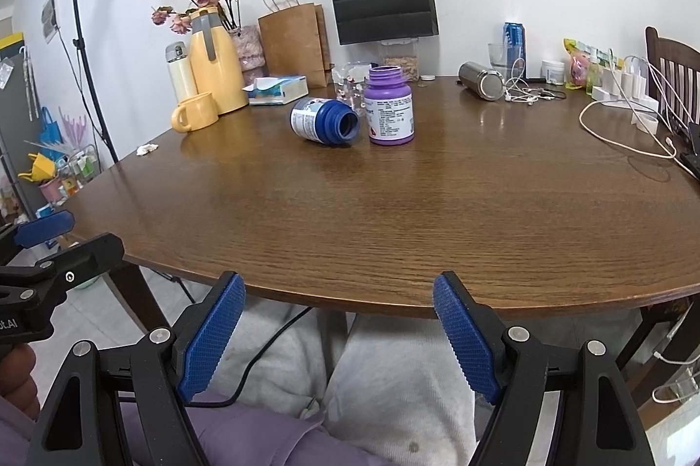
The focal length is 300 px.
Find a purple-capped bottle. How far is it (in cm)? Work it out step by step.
Position in the image: (388, 94)
Opposite edges: (385, 65), (391, 145)
Size in the image = √((391 − 385)² + (145 − 65)²) = 80 px
Actual size ≈ 10.2 cm
Depth = focal length × actual size ÷ size in the image = 300 × 10.2 ÷ 80 = 38.2 cm
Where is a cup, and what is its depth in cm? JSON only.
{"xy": [198, 111], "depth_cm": 64.6}
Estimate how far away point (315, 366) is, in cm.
29.2
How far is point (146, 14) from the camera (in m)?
0.911
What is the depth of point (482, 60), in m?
0.725
